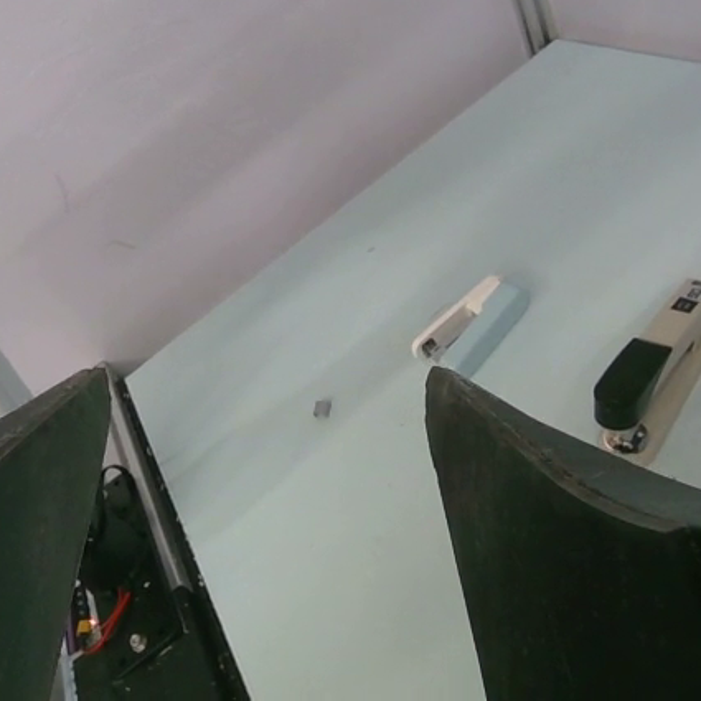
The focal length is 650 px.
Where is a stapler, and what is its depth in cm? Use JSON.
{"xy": [465, 334], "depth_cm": 54.6}
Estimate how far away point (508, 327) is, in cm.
55.7
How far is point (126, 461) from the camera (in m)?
0.695
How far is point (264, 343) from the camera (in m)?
0.713
